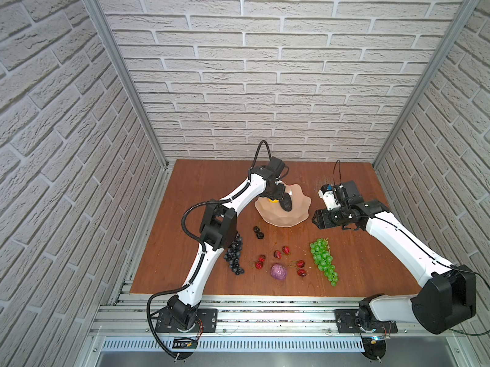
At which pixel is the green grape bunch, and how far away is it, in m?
(320, 249), 0.884 m
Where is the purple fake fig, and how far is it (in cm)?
(278, 272), 81.9 cm
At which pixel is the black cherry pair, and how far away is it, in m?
(259, 235), 0.941 m
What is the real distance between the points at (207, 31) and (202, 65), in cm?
12.6
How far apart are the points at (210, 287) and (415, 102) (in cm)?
114.8
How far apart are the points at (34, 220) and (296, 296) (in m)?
0.800
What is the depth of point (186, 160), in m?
1.264
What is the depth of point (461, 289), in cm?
45.0
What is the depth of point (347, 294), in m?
0.821
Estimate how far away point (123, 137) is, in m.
0.901
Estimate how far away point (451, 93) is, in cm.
79.4
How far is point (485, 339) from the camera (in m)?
0.669
